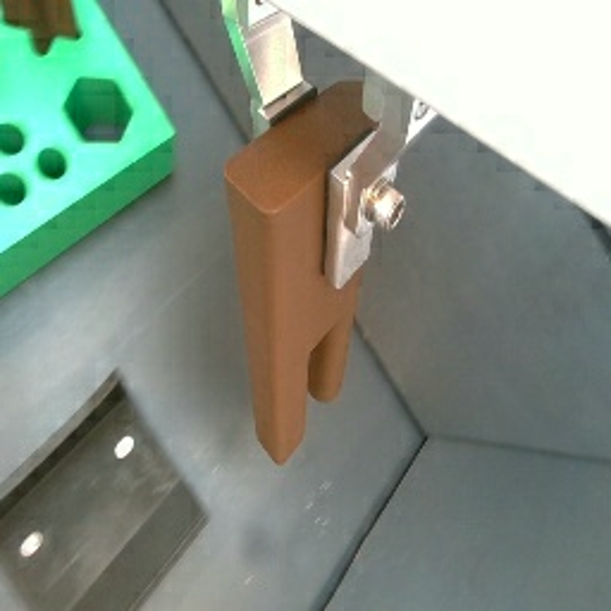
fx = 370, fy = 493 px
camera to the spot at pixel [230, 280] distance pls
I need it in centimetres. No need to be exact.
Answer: 37 centimetres
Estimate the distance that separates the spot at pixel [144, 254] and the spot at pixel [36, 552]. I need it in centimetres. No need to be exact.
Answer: 19 centimetres
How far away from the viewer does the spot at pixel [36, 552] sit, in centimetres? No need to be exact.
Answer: 27 centimetres
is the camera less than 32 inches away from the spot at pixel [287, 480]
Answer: Yes
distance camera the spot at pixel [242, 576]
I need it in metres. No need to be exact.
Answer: 0.32 metres
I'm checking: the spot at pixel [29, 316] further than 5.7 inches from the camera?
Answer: Yes
